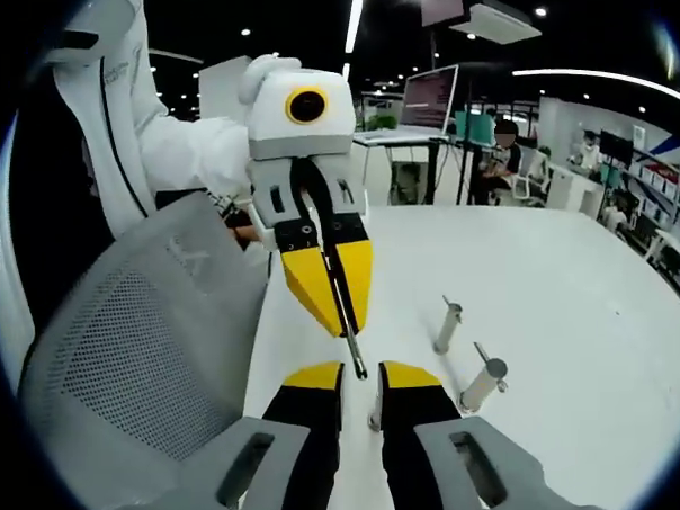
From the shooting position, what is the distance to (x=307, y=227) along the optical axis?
0.136 metres

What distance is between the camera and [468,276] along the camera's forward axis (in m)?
0.337

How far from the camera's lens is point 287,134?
147mm

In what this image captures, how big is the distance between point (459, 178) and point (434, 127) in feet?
4.455

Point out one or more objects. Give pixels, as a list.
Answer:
- thin cotter pin (354, 352)

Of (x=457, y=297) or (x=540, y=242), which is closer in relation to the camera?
(x=457, y=297)

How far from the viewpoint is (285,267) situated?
124 mm

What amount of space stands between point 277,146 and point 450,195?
2.172 m

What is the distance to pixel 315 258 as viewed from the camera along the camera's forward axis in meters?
0.126

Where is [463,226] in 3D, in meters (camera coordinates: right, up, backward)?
(0.276, 0.064, -0.488)

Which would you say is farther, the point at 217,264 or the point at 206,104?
the point at 206,104

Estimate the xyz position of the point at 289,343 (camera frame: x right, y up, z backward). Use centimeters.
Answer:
(-5.6, -9.9, -25.1)

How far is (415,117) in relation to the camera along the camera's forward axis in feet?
2.404

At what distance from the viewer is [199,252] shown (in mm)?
249

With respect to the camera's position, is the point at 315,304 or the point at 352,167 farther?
the point at 352,167

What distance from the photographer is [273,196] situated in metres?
0.150

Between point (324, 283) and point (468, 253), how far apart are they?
1.190ft

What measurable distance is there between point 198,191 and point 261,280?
157mm
